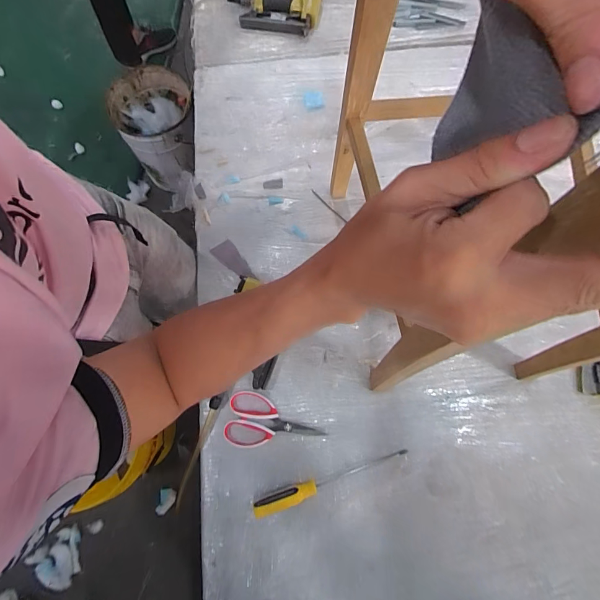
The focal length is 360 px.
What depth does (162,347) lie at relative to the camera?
329mm

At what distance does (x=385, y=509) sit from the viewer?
62.5cm

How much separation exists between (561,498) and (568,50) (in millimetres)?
773

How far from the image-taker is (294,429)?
0.672 m

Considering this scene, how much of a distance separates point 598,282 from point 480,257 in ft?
0.140

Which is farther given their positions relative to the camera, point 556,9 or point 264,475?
point 264,475

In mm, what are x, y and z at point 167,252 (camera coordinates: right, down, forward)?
(-242, -87, 658)

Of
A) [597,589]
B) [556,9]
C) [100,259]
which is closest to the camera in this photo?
[556,9]

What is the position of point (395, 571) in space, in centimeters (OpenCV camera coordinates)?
(16.5, 47.0, 62.3)

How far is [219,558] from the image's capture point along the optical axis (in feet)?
2.049

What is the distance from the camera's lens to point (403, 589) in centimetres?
61.2

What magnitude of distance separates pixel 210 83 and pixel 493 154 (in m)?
0.931

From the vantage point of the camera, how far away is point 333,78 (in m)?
0.883

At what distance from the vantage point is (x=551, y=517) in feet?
2.076

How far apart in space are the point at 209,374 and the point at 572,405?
72.1 centimetres

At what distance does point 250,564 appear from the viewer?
2.055 ft

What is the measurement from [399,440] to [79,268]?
592 mm

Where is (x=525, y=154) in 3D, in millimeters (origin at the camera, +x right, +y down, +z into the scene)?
(89, -57, 142)

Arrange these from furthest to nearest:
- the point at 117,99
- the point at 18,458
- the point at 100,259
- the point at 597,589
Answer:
the point at 117,99 → the point at 597,589 → the point at 100,259 → the point at 18,458

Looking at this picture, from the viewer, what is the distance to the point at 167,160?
1.276 meters

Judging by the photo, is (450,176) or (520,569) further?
(520,569)

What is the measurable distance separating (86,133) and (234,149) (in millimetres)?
1102
